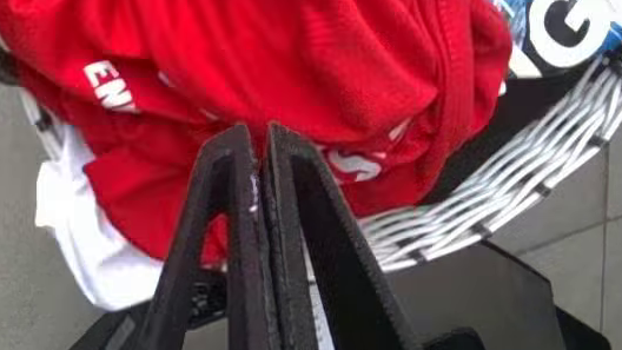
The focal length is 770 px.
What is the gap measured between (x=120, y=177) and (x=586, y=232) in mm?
788

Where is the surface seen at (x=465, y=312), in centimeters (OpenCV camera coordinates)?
(11.1, 10.3, 59.9)

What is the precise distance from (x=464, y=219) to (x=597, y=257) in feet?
2.029

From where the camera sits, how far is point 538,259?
3.177 feet

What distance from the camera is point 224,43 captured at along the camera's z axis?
25.9 cm

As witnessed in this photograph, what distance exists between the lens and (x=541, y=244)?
0.960m

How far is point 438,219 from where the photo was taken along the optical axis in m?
0.462

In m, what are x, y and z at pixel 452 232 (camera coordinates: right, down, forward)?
(0.076, 0.032, 0.451)

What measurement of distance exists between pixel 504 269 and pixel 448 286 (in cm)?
5.3

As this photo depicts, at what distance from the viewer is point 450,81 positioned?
0.298 metres

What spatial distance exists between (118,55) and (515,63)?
0.225 m

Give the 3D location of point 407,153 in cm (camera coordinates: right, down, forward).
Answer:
(3.5, -0.8, 31.0)

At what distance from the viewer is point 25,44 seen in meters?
0.258

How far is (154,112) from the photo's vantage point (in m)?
0.278

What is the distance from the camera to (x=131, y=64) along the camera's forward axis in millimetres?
269

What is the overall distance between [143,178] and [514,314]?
39.8 cm

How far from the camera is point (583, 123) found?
0.472 metres
